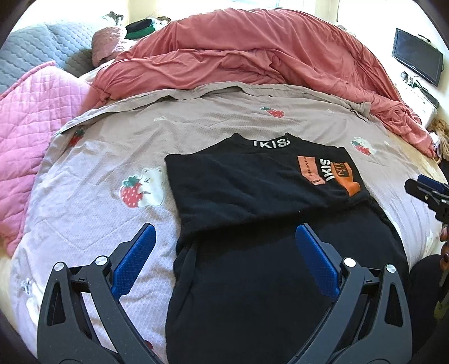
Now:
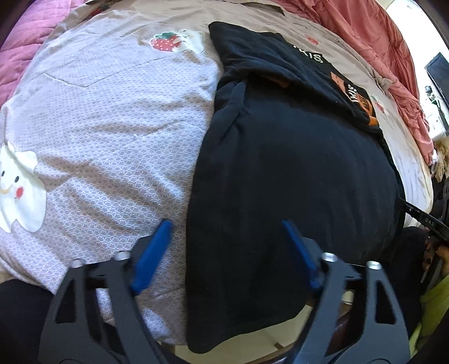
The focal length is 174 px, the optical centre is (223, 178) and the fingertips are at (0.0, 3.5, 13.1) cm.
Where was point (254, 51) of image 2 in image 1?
[204, 192]
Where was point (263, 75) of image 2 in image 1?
[210, 230]
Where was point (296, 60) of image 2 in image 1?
[250, 180]
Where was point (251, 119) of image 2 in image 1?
[203, 286]
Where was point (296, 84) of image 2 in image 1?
[247, 223]
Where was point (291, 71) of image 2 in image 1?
[242, 206]
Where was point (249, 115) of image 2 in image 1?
[201, 282]
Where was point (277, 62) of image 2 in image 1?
[227, 198]
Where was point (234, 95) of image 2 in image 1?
[186, 264]
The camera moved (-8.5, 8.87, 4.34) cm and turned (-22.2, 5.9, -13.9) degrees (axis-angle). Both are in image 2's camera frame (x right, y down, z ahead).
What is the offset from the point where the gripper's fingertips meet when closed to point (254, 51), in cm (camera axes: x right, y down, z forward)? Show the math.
In image 1: (204, 192)
Lens distortion: too large to triangulate
Depth ≈ 18.4 cm
Right of the camera ≈ 4.1 cm
Down from the camera ≈ -17.1 cm
From the fingertips = (right, down, depth) − fingertips = (4.1, -17.1, 18.4) − (0.0, 3.5, 13.1) = (4.1, -20.6, 5.3) cm
Between the fingers? no
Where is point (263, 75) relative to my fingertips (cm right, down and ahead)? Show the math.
In image 1: (210, 230)
Lens distortion: too large to triangulate
Depth ≈ 16.3 cm
Right of the camera ≈ 4.3 cm
Down from the camera ≈ -11.4 cm
From the fingertips = (right, down, depth) − fingertips = (4.3, -11.4, 16.3) − (0.0, 3.5, 13.1) = (4.3, -14.9, 3.2) cm
Between the fingers? no
